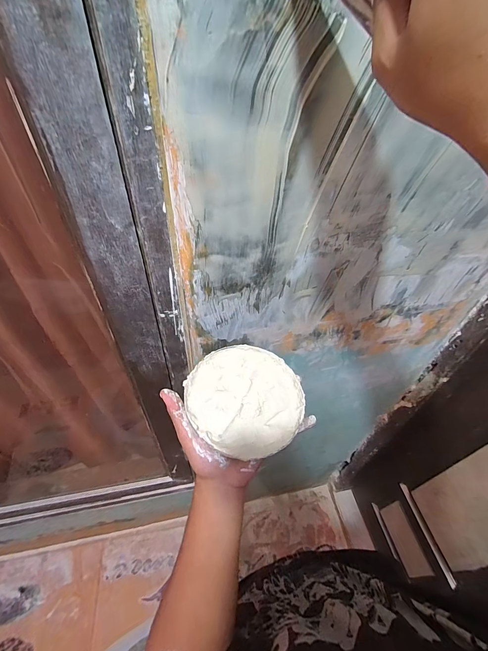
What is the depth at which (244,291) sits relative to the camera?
1.460ft

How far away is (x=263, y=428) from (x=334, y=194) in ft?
0.989

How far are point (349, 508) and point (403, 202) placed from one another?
135.9 centimetres

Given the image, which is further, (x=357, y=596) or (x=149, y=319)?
(x=149, y=319)

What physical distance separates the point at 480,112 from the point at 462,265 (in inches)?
16.39

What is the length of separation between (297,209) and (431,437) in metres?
0.790

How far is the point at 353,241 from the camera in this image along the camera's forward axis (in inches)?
16.35

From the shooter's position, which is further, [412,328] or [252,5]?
[412,328]

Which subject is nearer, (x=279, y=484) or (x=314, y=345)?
(x=314, y=345)

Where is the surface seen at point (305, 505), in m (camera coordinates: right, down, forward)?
(0.282, 0.830, 1.348)

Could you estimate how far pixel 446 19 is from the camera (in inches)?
5.48

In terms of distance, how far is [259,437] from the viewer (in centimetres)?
35.2

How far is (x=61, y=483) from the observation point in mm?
1278

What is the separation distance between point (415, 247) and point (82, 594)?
5.104 ft

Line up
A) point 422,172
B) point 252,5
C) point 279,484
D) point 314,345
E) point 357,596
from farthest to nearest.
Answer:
point 279,484, point 314,345, point 422,172, point 357,596, point 252,5

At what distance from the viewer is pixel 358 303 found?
51.0cm

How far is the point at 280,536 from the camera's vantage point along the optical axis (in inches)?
49.65

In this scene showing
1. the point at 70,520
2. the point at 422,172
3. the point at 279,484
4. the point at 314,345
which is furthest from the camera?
the point at 279,484

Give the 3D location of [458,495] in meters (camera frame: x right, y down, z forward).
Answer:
(0.572, 0.452, 0.778)

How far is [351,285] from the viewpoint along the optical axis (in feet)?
1.574

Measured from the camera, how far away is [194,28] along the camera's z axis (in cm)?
23.5

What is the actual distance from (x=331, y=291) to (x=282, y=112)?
270 millimetres

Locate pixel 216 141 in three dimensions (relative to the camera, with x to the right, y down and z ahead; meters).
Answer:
(-0.028, -0.185, 0.295)
